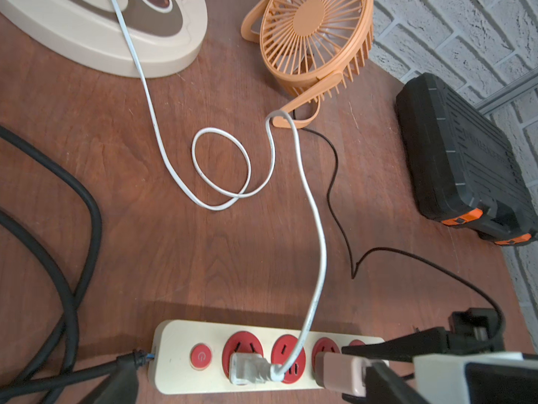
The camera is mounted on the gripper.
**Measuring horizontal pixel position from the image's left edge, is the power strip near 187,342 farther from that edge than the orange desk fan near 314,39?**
no

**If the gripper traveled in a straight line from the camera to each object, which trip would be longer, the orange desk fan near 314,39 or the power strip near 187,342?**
the orange desk fan

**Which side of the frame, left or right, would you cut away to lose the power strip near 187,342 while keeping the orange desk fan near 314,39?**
left

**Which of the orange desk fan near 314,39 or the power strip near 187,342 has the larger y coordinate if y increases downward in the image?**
the power strip

